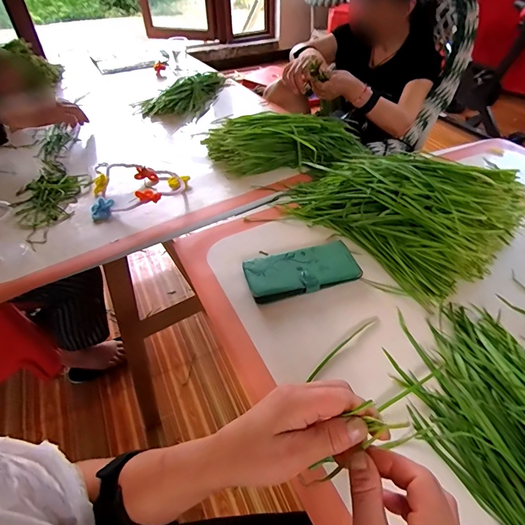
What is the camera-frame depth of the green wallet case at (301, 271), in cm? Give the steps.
Opposite edges: (248, 286), (355, 260)
Physical span across the view ~ 16.2 cm
Span in pixels = sqrt((355 - 248)**2 + (286 - 260)**2) = 110 px
Focal length ~ 360 px
Depth = focal length * physical span / span in pixels = 360 * 16.2 / 110 = 53.0 cm
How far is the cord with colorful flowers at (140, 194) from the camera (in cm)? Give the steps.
Opposite edges: (92, 187), (190, 187)
Physical span across the view ~ 18.6 cm
Span in pixels = 190 - 92 = 98 px
Depth = focal length * physical span / span in pixels = 360 * 18.6 / 98 = 68.3 cm
